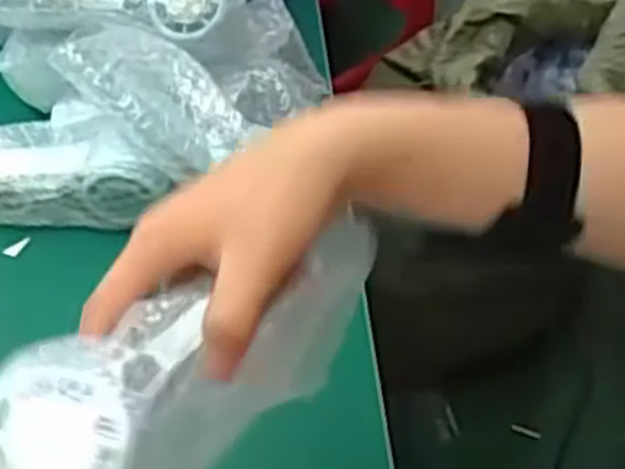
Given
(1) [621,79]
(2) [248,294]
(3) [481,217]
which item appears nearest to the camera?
(2) [248,294]

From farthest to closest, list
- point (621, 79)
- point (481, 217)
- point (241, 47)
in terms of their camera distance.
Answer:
point (621, 79) > point (241, 47) > point (481, 217)

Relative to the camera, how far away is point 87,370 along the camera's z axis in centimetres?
33.1

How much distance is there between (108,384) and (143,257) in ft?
0.176

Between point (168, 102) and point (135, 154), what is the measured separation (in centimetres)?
4.1

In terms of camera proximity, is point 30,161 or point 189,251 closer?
point 189,251

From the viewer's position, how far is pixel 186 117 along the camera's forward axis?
0.631m

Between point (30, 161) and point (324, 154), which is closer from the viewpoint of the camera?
point (324, 154)

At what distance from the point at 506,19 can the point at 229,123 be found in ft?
2.030

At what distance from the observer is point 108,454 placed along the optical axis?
1.021 ft

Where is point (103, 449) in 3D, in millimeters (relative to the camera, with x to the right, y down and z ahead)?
(-70, 73, 312)

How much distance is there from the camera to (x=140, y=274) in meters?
0.358

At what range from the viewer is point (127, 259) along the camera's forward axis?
1.171 ft

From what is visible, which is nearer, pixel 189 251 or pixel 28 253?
pixel 189 251

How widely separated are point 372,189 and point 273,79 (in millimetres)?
325

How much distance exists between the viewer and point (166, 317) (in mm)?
348

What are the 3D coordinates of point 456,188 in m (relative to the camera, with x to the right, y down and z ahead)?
(0.055, -0.018, 0.390)

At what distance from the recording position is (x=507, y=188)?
0.393 m

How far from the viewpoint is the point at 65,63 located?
0.602m

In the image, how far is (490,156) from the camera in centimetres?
39.3

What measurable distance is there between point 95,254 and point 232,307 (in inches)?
14.49

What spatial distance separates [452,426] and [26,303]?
2.895ft

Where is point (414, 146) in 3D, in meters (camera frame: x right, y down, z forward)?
(0.038, -0.034, 0.384)
